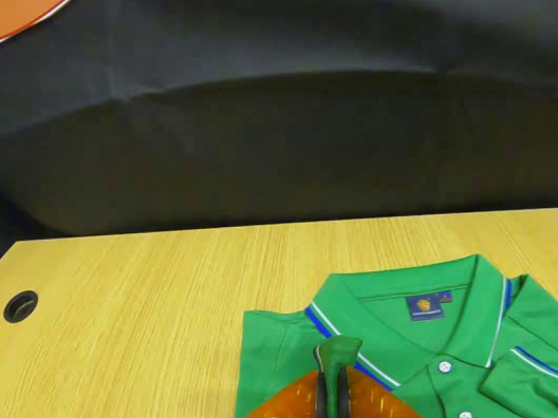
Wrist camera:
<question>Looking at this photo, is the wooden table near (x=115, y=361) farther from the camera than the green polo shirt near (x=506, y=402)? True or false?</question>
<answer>True.</answer>
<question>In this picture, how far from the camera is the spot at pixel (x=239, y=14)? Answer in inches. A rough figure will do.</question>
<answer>10 in.</answer>
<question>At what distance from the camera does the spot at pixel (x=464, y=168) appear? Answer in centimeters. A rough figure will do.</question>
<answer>32 cm.</answer>
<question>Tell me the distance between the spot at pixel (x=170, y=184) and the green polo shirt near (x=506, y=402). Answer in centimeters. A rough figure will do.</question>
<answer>38 cm.</answer>
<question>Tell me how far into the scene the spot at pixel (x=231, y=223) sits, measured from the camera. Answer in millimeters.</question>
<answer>389 mm.</answer>
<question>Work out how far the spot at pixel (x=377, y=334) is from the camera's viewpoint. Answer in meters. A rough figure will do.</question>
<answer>0.21 m.</answer>
